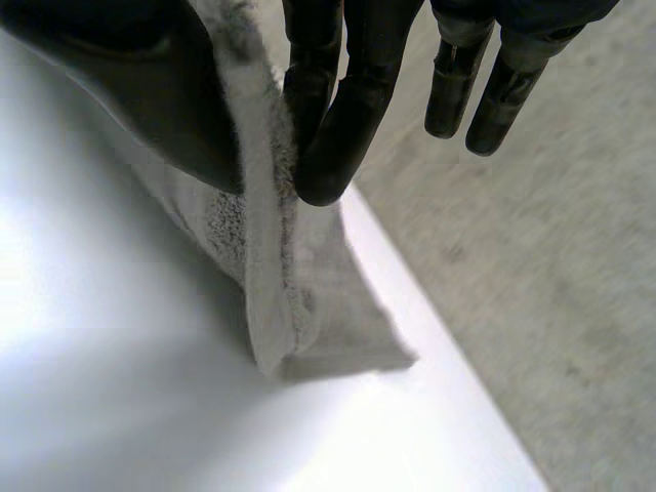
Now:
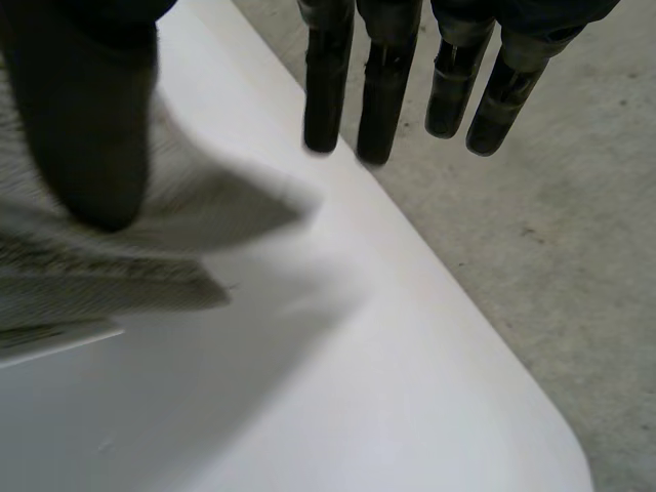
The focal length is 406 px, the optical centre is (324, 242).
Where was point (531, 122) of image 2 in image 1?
[578, 266]
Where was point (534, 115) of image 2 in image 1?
[582, 260]
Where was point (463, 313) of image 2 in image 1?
[501, 443]
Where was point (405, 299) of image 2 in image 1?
[441, 423]
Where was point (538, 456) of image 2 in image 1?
out of view
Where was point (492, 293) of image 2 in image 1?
[533, 427]
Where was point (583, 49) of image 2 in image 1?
[630, 209]
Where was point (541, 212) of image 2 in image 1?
[587, 354]
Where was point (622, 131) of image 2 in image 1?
out of view
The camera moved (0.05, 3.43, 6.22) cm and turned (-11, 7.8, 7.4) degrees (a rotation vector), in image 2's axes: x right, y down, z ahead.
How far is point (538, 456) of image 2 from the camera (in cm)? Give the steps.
In image 1: out of view, so can't triangulate
Depth ≈ 37.9 cm
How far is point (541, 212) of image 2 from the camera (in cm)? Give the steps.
In image 1: (587, 354)
Lens distortion: small
Without the rotation = (587, 354) rotated by (11, -7.8, -7.4) degrees = (515, 241)
Parallax in y = 241 - 212 = 29 px
Pixels from centre = 241 - 242 = -1 px
Depth = (focal length * move down - pixels from centre * move ahead) / parallax = (406 * 3.43 - (-1) * 6.22) / 29 = (1392.58 - (-6.22)) / 29 = 1398.8 / 29 = 48.2 cm
